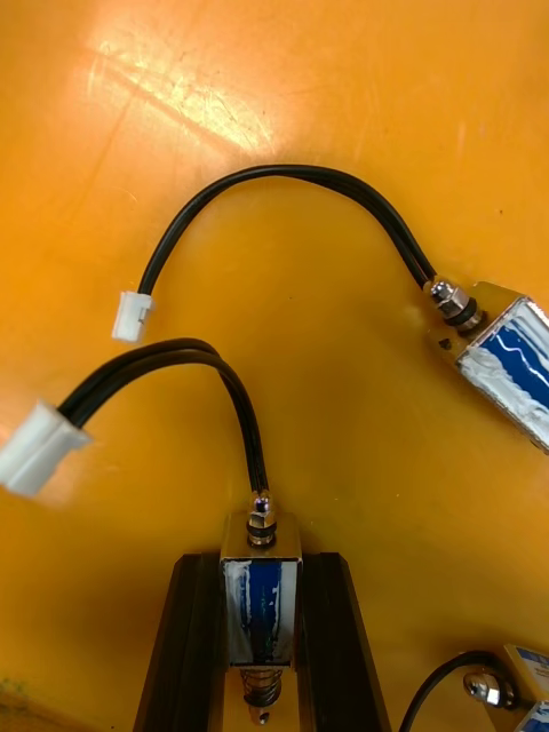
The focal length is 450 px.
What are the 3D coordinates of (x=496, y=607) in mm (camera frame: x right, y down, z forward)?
(54, 59, 104)

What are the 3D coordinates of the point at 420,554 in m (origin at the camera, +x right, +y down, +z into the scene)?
(0.035, 0.045, 0.100)

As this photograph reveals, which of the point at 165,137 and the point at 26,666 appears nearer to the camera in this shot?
the point at 165,137

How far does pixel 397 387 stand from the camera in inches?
3.55

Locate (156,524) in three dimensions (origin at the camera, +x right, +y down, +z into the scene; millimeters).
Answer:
(-23, 37, 97)

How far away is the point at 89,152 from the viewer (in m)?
0.08

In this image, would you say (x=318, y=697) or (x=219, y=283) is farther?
(x=219, y=283)

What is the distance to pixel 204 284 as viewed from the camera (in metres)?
0.09

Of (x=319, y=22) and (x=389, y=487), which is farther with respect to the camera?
(x=389, y=487)

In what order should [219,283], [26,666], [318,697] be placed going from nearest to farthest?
[318,697], [219,283], [26,666]

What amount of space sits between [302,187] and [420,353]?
0.04 m

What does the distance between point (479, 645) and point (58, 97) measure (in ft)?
0.48

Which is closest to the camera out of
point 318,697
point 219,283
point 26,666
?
point 318,697

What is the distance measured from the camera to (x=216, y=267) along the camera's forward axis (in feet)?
0.28

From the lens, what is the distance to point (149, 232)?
82 millimetres

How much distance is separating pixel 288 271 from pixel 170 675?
0.07 metres

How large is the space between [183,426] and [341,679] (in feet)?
0.17

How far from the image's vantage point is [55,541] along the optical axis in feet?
0.32

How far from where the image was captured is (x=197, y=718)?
0.06 meters

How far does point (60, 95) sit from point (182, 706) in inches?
3.87

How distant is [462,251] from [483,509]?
0.184ft

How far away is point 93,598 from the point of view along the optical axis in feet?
0.33

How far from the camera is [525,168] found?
8.1 centimetres
